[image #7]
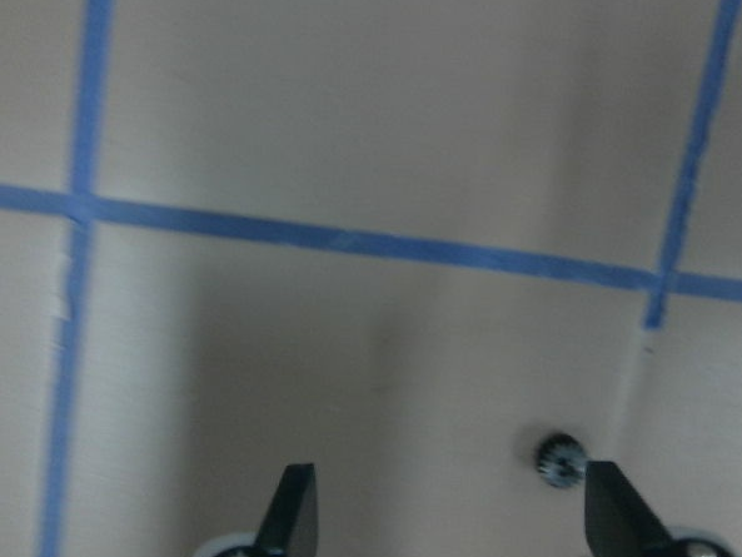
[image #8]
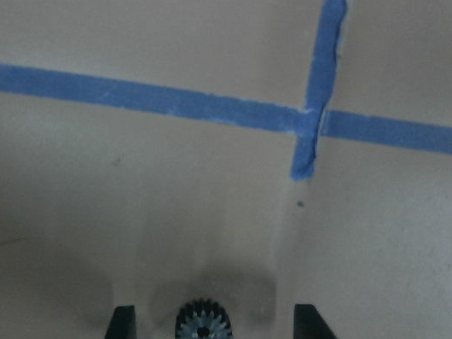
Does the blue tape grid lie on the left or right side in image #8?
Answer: right
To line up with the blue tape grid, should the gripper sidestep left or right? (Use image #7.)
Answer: left
